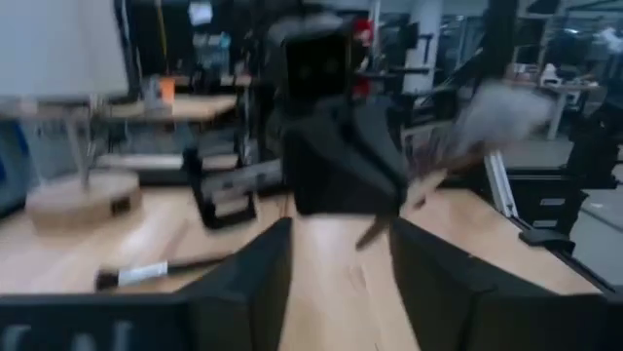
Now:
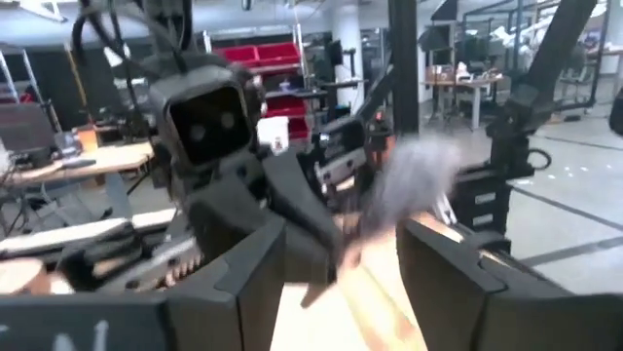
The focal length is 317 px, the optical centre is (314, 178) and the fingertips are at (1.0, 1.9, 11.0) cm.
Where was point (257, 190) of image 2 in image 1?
[345, 135]
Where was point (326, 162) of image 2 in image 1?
[412, 125]
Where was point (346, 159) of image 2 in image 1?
[432, 127]
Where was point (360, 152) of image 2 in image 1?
[448, 124]
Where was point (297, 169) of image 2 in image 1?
[383, 122]
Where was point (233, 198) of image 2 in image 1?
[324, 133]
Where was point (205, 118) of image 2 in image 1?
[313, 61]
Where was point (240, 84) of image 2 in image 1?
[350, 34]
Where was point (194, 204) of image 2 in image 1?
[289, 131]
